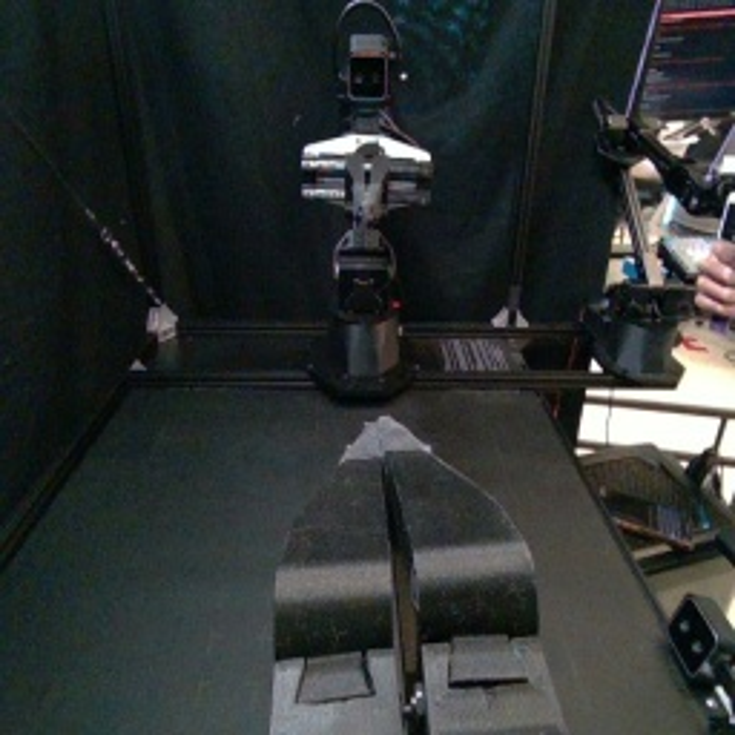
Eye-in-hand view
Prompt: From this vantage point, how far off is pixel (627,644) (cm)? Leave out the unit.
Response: 45.4

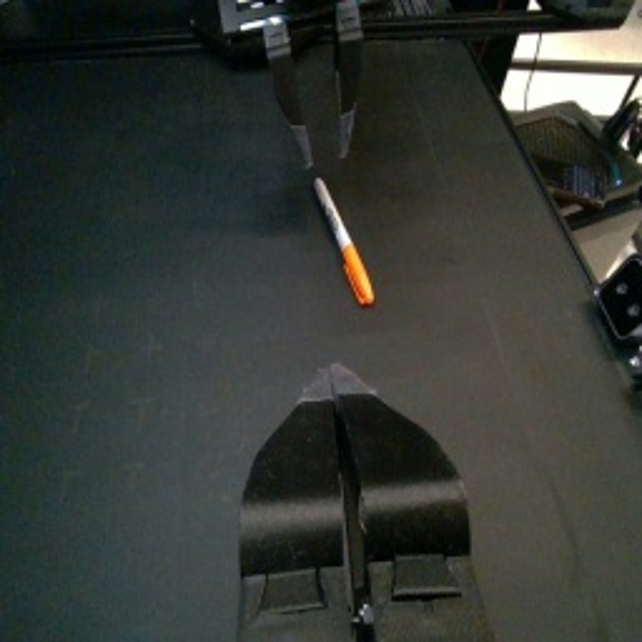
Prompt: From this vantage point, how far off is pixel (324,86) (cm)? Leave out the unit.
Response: 51.9

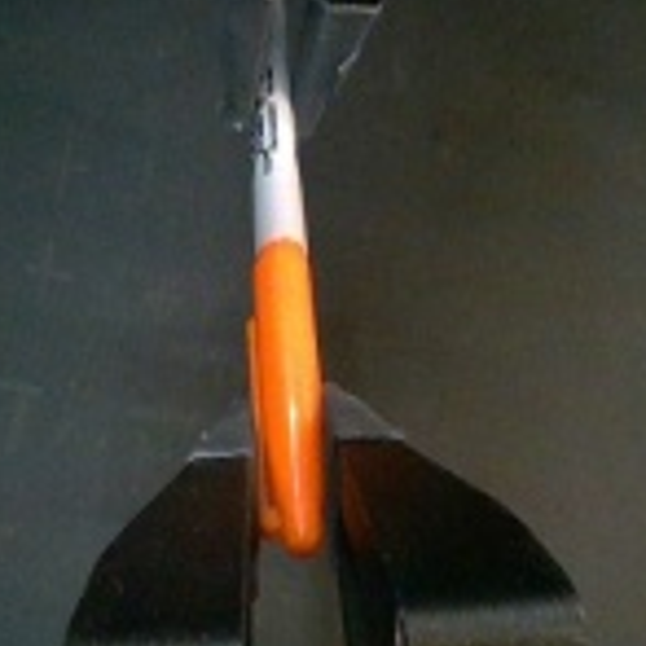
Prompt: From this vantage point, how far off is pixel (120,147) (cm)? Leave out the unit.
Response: 29.2

